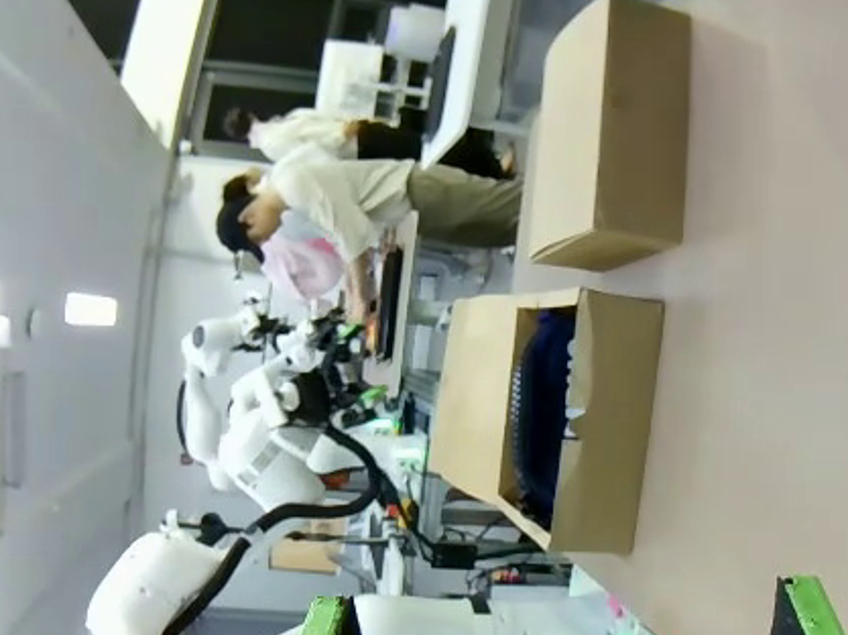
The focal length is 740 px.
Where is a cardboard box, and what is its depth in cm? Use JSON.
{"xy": [617, 328], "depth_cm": 65.9}
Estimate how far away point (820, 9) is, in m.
0.46
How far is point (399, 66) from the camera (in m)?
4.74
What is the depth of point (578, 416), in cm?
65.6
